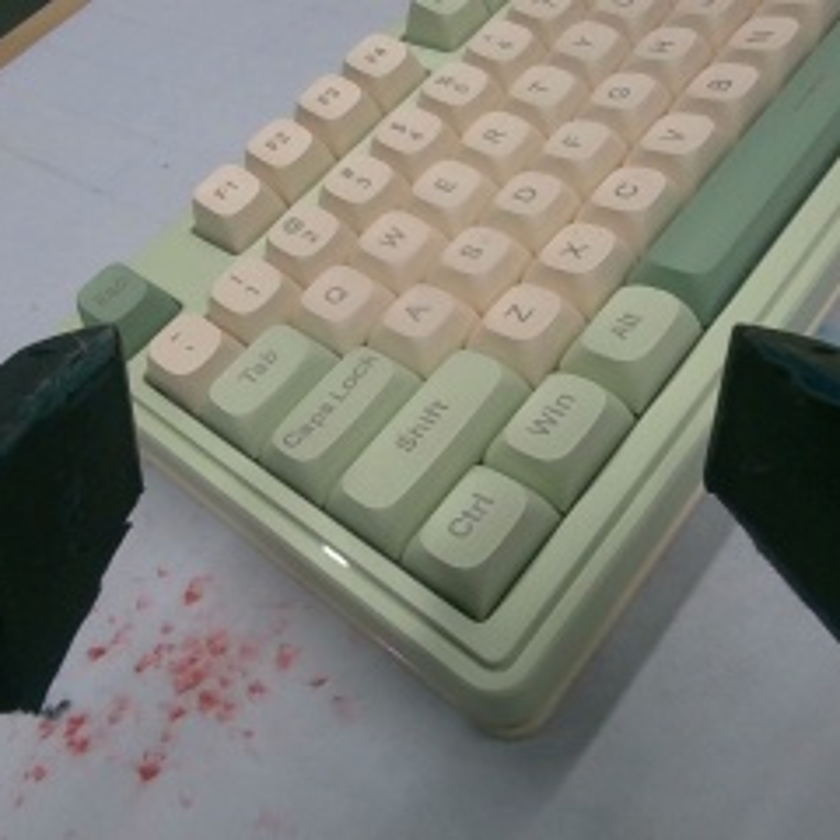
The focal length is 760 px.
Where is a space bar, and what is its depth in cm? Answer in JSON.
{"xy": [701, 257], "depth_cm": 14.3}
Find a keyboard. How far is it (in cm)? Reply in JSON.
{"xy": [572, 183], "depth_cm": 16.6}
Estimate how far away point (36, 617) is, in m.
0.077
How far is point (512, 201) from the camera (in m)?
0.164
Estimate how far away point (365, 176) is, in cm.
17.8
